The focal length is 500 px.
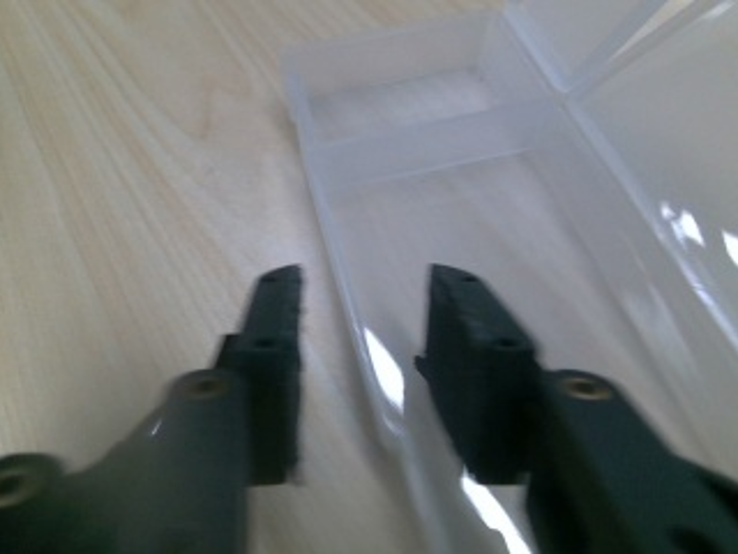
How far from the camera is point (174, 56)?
0.584 feet

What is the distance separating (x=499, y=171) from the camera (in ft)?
0.505

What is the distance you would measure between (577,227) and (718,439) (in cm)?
6.0

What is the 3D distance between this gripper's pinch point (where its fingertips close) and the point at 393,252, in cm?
3.0

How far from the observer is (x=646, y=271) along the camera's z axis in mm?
138

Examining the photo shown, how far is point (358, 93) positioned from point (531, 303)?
90 millimetres

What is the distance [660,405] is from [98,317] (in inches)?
5.47

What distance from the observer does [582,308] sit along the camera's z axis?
0.132m

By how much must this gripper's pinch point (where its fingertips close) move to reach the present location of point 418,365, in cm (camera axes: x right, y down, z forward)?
(1.3, 1.5, 0.9)

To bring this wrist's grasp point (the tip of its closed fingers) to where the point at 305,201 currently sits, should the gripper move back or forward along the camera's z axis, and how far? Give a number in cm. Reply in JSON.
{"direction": "forward", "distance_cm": 3.4}

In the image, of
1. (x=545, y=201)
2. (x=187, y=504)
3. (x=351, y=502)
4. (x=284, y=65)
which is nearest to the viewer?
(x=187, y=504)

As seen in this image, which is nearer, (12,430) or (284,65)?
(12,430)

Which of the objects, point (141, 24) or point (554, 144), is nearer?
point (554, 144)

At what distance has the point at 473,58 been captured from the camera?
179 millimetres

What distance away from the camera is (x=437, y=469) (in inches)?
4.37

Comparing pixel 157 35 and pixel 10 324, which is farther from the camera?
pixel 157 35

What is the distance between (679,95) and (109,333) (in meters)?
0.188

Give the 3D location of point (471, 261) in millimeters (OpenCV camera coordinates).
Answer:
(27, -4, 138)

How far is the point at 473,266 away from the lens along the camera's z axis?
0.450 ft

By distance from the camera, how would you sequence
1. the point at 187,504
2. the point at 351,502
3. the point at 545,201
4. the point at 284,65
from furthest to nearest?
1. the point at 284,65
2. the point at 545,201
3. the point at 351,502
4. the point at 187,504

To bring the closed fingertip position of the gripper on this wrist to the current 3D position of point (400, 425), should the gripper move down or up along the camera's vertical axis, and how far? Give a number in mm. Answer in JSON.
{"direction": "down", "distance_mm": 27}

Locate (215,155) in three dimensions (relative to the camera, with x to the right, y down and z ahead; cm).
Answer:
(-4.9, -3.8, 15.4)

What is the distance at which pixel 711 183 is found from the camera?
143 mm

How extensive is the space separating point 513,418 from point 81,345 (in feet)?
0.345

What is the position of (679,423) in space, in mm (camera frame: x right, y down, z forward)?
(69, 33, 119)

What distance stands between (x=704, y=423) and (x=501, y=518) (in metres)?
0.054

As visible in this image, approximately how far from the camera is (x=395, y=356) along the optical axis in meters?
0.124
